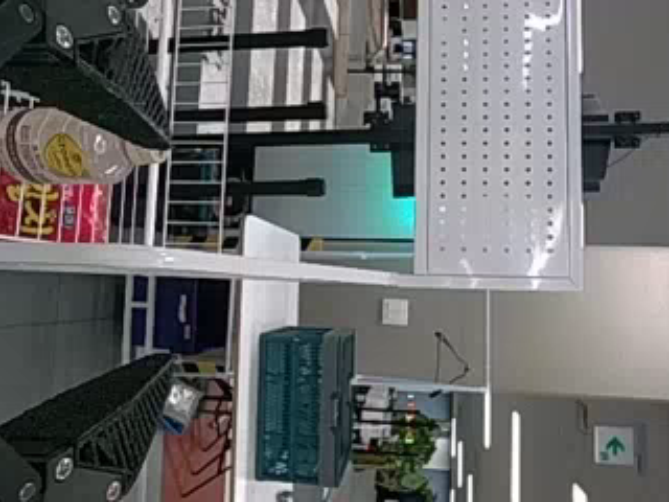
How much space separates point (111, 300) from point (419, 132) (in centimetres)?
170.2

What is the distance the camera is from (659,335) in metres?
1.959

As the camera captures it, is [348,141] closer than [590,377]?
Yes

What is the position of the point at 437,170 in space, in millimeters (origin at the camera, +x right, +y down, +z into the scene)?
(123, -96, 536)

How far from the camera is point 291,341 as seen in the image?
1.348 meters

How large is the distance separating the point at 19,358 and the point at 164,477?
1134mm

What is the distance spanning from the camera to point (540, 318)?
205.6 centimetres

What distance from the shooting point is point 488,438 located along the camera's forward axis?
3660mm

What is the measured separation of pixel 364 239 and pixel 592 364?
1.189 metres

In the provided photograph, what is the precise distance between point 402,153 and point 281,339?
0.722 meters

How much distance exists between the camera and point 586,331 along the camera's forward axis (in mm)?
2016

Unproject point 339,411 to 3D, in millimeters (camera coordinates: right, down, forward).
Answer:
(17, 491, 1394)

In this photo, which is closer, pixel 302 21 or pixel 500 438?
pixel 500 438

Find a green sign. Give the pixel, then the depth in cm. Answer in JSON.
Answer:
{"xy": [613, 446], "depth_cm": 266.6}

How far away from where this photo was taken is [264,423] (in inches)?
53.07

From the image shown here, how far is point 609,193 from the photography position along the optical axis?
2546mm

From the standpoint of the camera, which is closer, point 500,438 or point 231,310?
point 231,310

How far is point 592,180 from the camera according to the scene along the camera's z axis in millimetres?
1481
